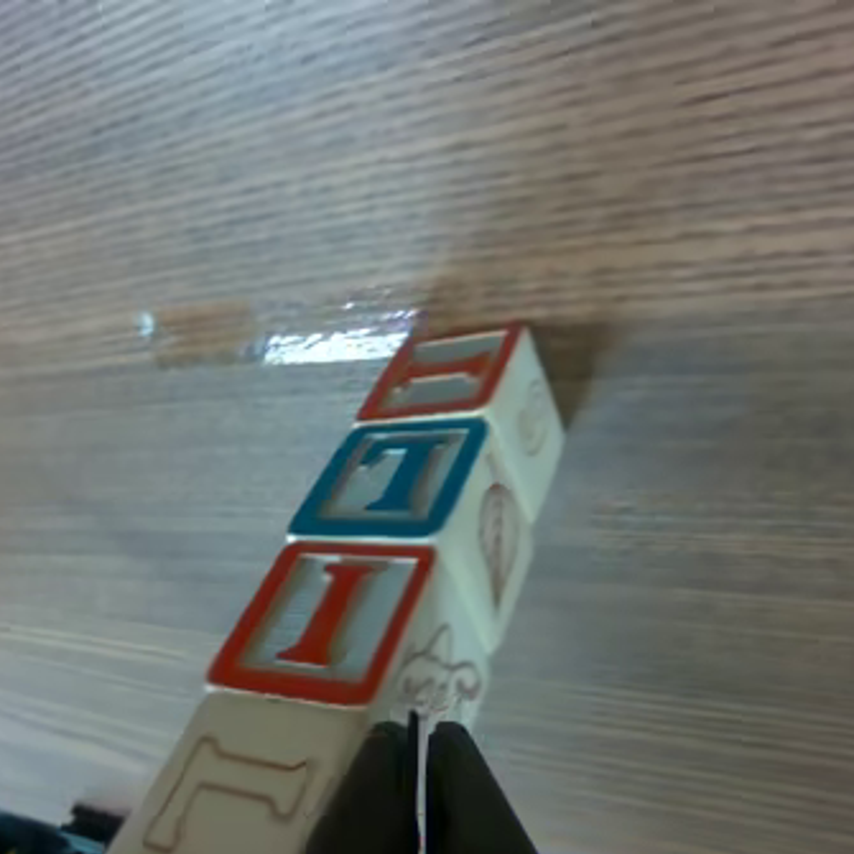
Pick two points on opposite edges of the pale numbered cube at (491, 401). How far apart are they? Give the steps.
True size ~ 3.9 cm
Edges: (399, 350), (562, 441)
Size in pixels = sqrt((562 - 399)**2 + (441 - 350)**2) = 187 px
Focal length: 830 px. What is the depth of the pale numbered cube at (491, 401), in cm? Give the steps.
Distance from the camera = focal length * true size / size in pixels = 830 * 3.9 / 187 = 17.3 cm
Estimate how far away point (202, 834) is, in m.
0.10
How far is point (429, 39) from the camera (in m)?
0.14
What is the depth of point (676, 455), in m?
0.18
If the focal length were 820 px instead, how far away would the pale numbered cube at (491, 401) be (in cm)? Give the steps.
Distance from the camera = focal length * true size / size in pixels = 820 * 3.9 / 187 = 17.1 cm
